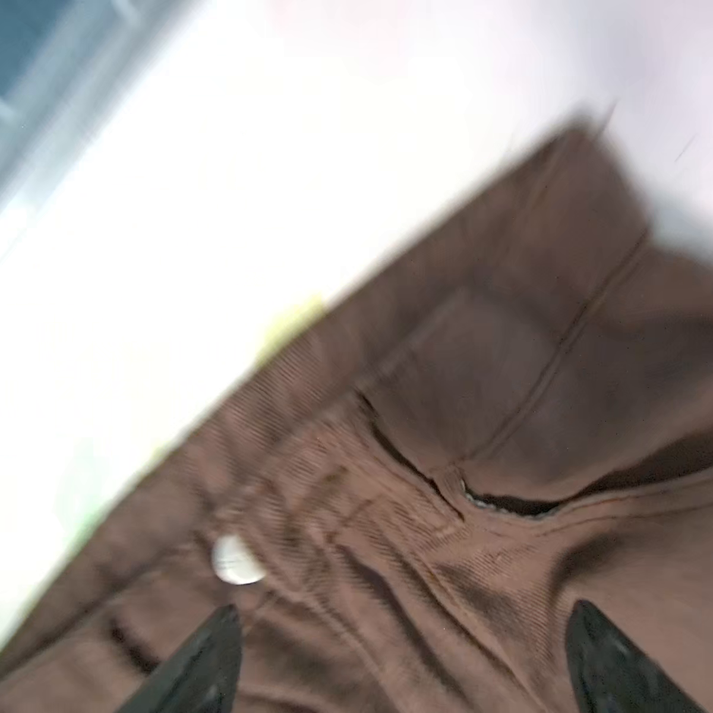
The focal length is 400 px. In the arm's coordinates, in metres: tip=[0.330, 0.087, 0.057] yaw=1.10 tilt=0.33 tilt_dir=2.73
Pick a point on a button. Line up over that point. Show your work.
Button: pixel (236, 565)
Where the gripper would land: (401, 513)
Gap right in the image ≈ -0.063 m
Gap up in the image ≈ -0.020 m
Image right, in the arm's axes = (cos(yaw), sin(yaw)) = (cos(1.10), sin(1.10)) = (0.454, 0.891)
Image up, in the arm's axes = (-sin(yaw), cos(yaw)) = (-0.891, 0.454)
Move = gap right × image right + gap up × image up = -0.063 × (0.454, 0.891) + (-0.020) × (-0.891, 0.454) = (-0.011, -0.065) m
Goal = tip + move = (0.330, 0.087) + (-0.011, -0.065) = (0.319, 0.022) m
Distance to move = √((-0.011)² + (-0.065)²) = 0.066 m
Already lined up (within 0.02 m)? 0.066 ≥ 0.02, so no
